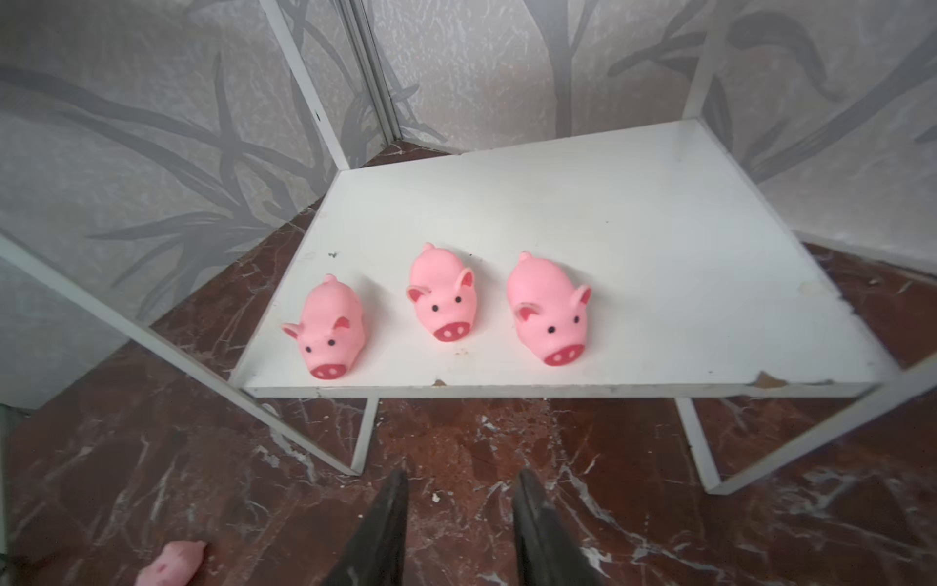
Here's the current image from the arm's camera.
Operator: From the viewpoint of someone standing in front of the camera but facing toward the lens, on which side, right or left, does the tiny pink pig at (173, 568) sit relative to the small pink rubbery toy pig at (440, 291)?
Options: right | left
Robot: right
Operator: A rope from the camera is just long enough to reach the small pink rubbery toy pig at (440, 291). Would it reach the tiny pink pig at (173, 568) too?
Options: no | yes
Robot: no
Operator: Suppose the photo fades out column by column, beginning on the right. Is the tiny pink pig at (173, 568) gone before the middle of the picture?
Options: no | yes
Robot: no
